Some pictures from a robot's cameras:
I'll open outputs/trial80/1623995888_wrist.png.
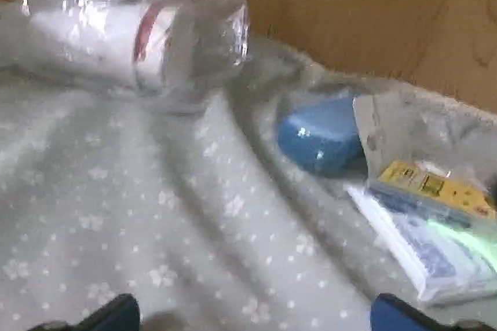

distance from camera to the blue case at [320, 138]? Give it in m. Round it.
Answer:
0.28
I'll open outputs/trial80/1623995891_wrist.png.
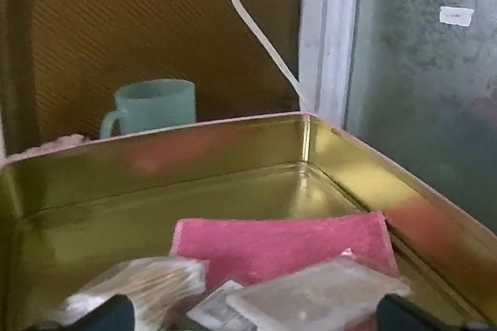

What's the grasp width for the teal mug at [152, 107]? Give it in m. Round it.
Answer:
0.08
